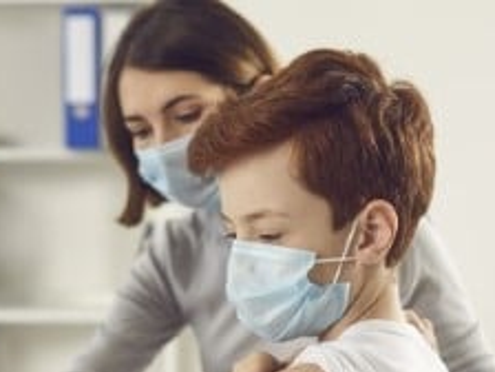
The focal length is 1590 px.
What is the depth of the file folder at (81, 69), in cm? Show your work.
Edge pixels: (81, 6), (81, 150)
Physical size ≈ 33.3 cm
Apparent size = 150 - 6 = 144 px
Depth = focal length × physical size / apparent size = 1590 × 33.3 / 144 = 367.7 cm
